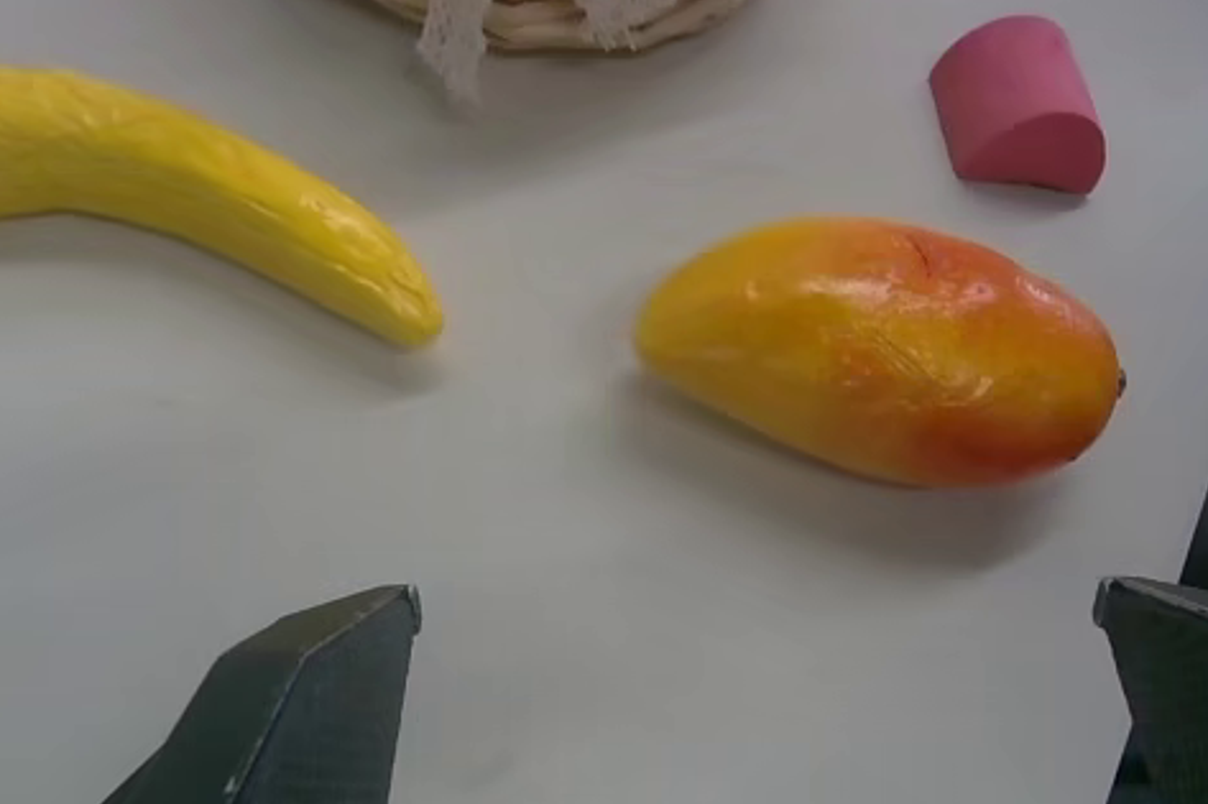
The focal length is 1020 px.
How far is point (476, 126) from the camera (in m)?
0.28
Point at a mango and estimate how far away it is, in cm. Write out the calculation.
Position in the image: (887, 348)
Edge pixels: (671, 277), (1107, 422)
Apparent span = sqrt((1107 - 671)^2 + (422 - 277)^2) = 459 px
True span ≈ 10.2 cm
Distance = focal length * true span / apparent span = 1020 * 10.2 / 459 = 22.7 cm
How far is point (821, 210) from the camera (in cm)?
29.1
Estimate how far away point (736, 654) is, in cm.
21.8
